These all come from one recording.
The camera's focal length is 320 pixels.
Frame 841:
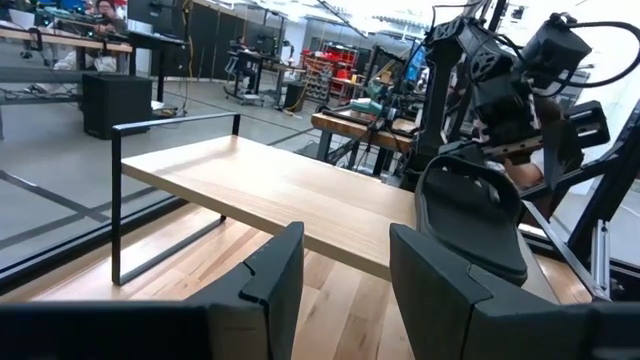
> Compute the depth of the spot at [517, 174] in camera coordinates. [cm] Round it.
42 cm.
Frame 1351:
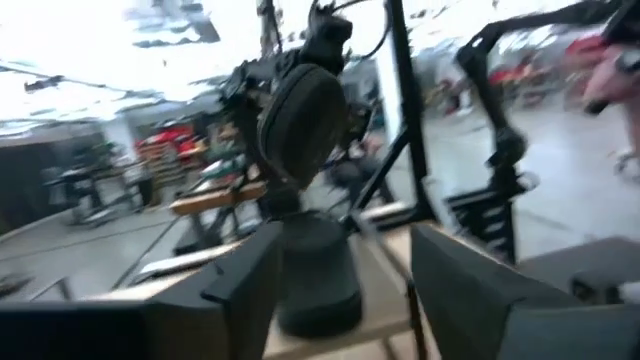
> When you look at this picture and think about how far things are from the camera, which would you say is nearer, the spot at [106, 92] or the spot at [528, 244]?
The spot at [528, 244].
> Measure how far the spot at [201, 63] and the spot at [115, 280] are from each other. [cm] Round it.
317 cm.
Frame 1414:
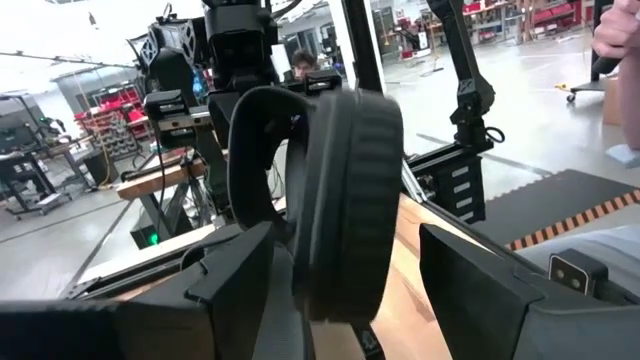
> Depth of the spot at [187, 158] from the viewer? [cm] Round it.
177 cm.
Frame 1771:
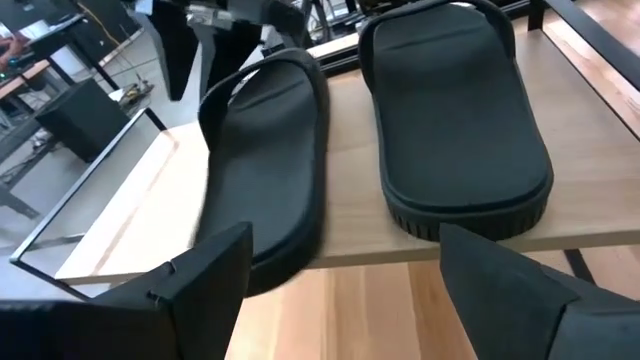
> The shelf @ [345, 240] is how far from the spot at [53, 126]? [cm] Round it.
393 cm.
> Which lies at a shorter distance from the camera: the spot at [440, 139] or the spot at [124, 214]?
The spot at [440, 139].
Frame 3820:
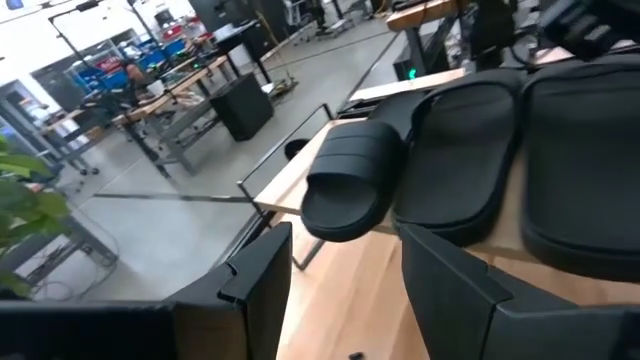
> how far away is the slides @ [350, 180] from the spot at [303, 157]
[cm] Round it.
18 cm.
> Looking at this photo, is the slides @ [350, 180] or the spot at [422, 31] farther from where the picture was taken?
The spot at [422, 31].
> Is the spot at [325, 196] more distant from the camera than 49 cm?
No.
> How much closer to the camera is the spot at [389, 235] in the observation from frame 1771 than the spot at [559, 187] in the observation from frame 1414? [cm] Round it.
202 cm.
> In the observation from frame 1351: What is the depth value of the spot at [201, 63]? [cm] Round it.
476 cm.
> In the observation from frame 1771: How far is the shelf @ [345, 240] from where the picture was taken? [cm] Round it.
18 cm.
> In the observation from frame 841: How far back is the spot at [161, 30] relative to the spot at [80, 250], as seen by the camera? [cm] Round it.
365 cm.
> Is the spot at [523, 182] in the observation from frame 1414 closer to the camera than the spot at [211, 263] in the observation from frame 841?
No.
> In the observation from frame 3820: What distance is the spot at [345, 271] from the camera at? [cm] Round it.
47 cm.
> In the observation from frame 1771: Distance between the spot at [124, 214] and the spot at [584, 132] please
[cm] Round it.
35 cm.
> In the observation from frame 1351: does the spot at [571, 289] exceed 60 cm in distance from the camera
No.
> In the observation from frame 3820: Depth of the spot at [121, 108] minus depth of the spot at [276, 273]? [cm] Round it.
333 cm.
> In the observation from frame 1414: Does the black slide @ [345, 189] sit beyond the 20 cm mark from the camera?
No.
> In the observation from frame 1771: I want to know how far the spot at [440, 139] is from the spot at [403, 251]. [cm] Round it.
7 cm.
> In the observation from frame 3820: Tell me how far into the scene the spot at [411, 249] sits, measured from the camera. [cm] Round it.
9 cm.
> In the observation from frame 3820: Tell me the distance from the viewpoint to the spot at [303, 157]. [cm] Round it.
48 cm.
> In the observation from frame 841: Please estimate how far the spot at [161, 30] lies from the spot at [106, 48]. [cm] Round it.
93 cm.
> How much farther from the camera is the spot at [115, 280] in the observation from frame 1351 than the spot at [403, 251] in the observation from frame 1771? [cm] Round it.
298 cm.
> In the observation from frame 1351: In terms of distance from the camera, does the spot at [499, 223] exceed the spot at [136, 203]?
No.
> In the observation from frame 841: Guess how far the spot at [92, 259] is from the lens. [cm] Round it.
39 cm.
